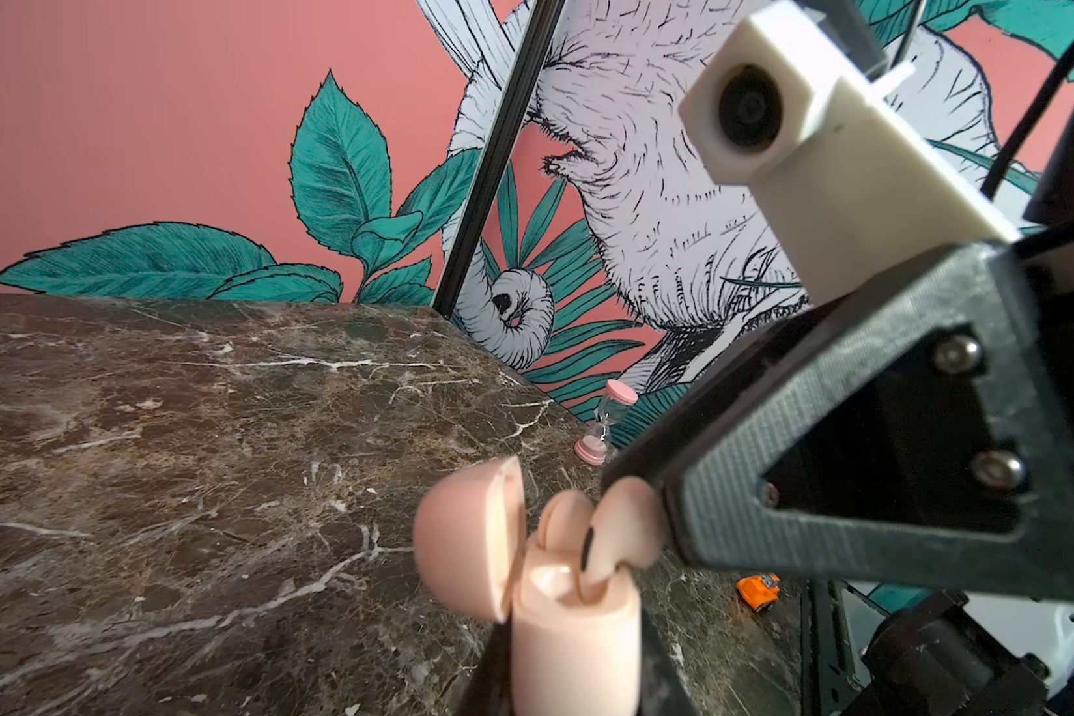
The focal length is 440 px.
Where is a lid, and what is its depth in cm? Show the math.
Pixel: (473, 511)
Edge pixels: (413, 539), (523, 539)
Size in the image = 523 - 413 = 110 px
True size ≈ 1.8 cm
Distance = focal length * true size / size in the image = 440 * 1.8 / 110 = 7.2 cm
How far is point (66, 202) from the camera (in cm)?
40.4
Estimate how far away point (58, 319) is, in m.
0.37
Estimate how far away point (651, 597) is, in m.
0.42
